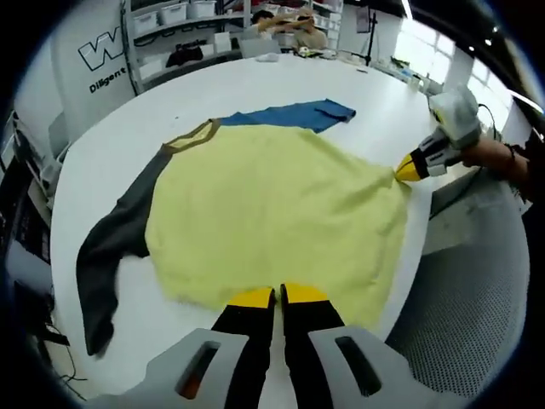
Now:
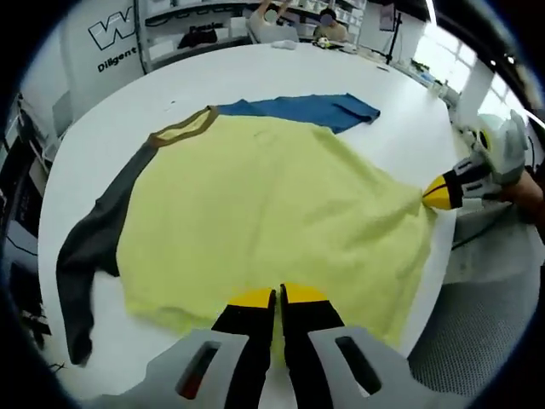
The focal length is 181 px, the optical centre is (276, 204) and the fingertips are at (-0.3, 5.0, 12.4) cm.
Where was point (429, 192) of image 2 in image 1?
[400, 169]
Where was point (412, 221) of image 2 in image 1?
[386, 192]
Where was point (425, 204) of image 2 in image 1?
[397, 179]
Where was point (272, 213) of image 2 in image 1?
[272, 195]
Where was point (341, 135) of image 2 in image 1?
[322, 133]
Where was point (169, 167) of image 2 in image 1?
[183, 170]
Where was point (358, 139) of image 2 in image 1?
[338, 135]
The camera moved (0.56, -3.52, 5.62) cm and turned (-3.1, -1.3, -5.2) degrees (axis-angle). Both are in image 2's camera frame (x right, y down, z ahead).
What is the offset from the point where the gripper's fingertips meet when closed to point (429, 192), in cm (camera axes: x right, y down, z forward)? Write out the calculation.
In image 1: (400, 169)
Lens distortion: too large to triangulate
Estimated depth ≈ 18.5 cm
Right of the camera ≈ 21.4 cm
Down from the camera ≈ -1.6 cm
From the fingertips = (right, down, depth) - fingertips = (21.4, -1.6, 18.5) - (-0.3, 5.0, 12.4) = (21.7, -6.6, 6.1) cm
Between the fingers? no
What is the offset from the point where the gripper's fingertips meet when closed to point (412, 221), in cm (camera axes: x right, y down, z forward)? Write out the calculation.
In image 1: (386, 192)
Lens distortion: too large to triangulate
Estimated depth ≈ 18.8 cm
Right of the camera ≈ 17.9 cm
Down from the camera ≈ 2.2 cm
From the fingertips = (right, down, depth) - fingertips = (17.9, 2.2, 18.8) - (-0.3, 5.0, 12.4) = (18.2, -2.8, 6.4) cm
Between the fingers? no
